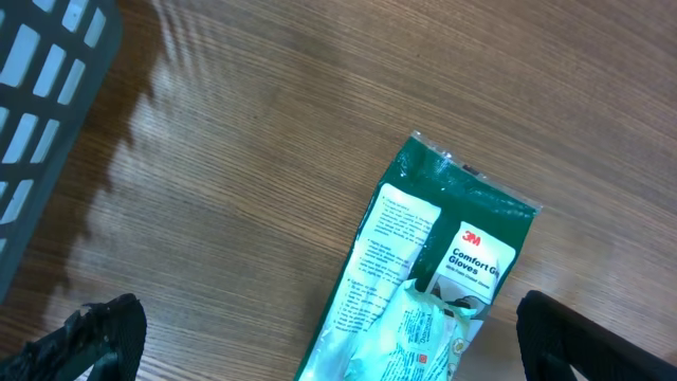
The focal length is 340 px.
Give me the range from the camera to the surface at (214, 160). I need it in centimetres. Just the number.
25.7
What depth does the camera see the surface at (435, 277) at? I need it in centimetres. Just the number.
27.6
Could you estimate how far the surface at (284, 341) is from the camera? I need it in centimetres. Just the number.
26.8
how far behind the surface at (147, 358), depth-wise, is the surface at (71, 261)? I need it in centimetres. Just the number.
16.7
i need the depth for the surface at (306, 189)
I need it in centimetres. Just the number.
26.9
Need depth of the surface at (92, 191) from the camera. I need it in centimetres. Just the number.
24.3
